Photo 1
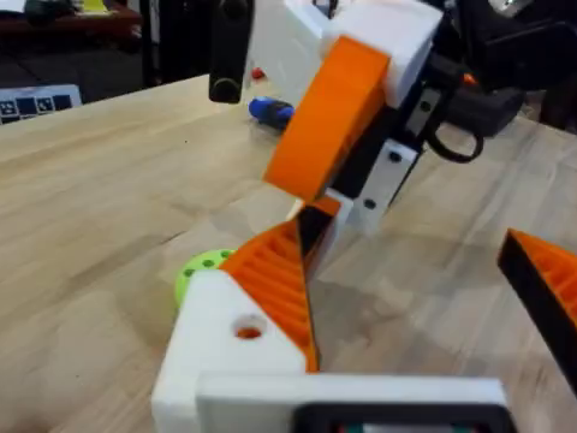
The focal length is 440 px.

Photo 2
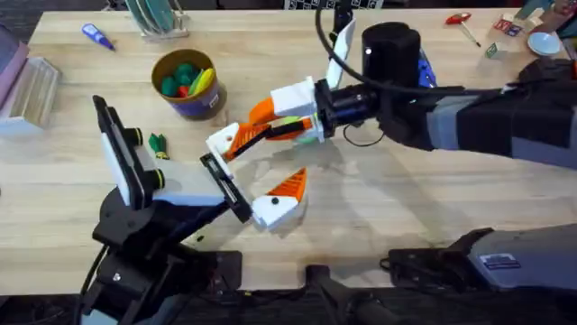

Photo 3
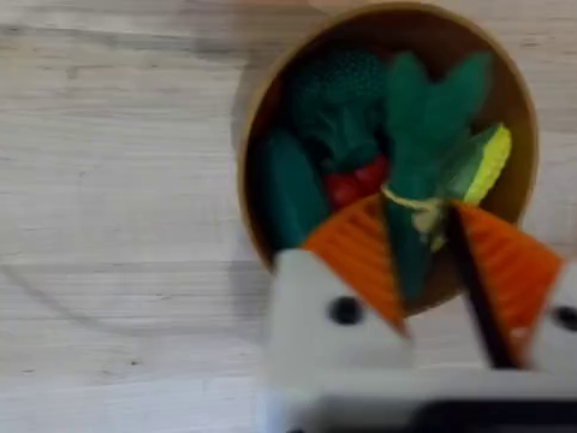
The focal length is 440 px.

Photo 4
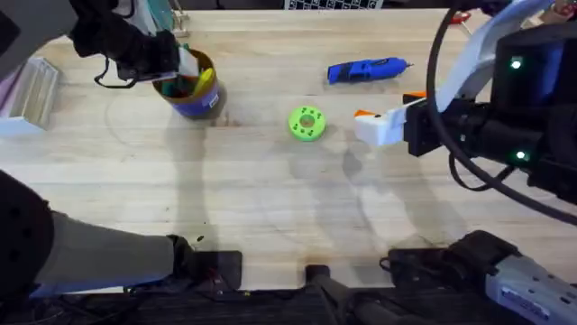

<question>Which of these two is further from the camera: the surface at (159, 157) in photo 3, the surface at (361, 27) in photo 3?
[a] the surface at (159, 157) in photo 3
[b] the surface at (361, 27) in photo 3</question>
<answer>a</answer>
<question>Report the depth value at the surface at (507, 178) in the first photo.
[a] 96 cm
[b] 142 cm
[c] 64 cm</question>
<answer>c</answer>
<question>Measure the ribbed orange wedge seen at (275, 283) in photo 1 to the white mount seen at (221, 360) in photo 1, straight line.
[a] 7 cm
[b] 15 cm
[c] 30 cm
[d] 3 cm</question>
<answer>d</answer>
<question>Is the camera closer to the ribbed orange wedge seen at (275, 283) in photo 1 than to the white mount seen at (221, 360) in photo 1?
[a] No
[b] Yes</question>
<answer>a</answer>
